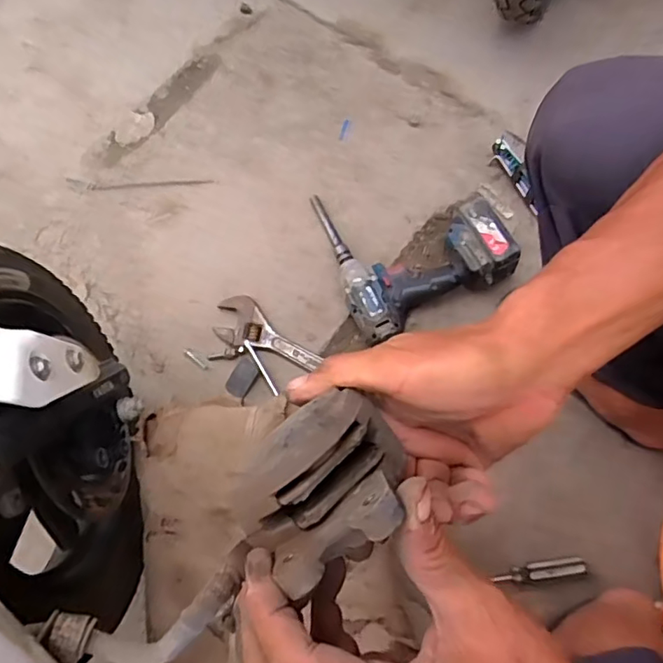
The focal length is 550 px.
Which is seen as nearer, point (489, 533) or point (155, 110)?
point (489, 533)

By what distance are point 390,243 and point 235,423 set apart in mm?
415

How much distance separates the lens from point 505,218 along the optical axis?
819 millimetres

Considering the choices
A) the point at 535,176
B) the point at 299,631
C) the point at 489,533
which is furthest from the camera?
the point at 489,533

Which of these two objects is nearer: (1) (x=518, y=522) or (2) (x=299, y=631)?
(2) (x=299, y=631)

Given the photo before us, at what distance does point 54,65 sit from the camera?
0.958 metres

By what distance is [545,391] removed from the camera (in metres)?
0.278

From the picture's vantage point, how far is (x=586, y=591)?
65.4 centimetres

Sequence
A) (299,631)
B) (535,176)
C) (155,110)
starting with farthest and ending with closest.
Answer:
1. (155,110)
2. (535,176)
3. (299,631)

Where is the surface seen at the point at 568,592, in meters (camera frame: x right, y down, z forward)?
(0.284, 0.309, 0.659)

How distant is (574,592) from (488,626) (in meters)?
0.517

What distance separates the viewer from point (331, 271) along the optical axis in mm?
815

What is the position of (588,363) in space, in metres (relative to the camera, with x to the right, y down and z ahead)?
(0.136, 0.016, 0.281)

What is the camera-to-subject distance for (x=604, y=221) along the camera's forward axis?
29.5 centimetres

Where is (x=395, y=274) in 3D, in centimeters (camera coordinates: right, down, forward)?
(9.2, -8.2, 75.8)

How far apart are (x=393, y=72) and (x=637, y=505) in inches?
29.93

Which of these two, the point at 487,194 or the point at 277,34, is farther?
the point at 277,34

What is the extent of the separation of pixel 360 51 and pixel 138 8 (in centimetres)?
40.7

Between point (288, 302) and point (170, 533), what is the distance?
0.385m

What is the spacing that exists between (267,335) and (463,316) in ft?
0.929

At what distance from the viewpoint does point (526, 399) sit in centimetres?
27.7

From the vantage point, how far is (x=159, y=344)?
801 millimetres

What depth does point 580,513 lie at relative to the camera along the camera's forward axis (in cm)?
70.3
